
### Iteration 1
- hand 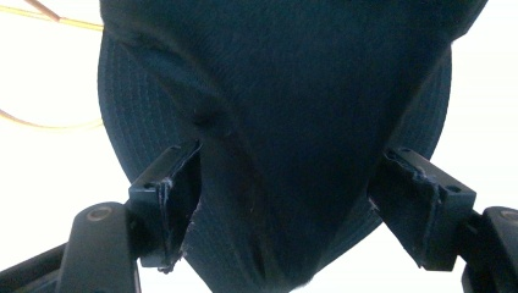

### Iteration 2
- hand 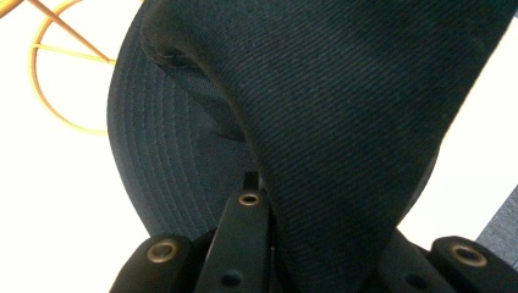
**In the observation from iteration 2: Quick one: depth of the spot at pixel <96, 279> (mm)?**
approximately 264 mm

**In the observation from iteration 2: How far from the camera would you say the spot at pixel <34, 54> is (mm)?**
approximately 280 mm

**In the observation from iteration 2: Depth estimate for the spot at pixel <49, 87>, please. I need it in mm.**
approximately 278 mm

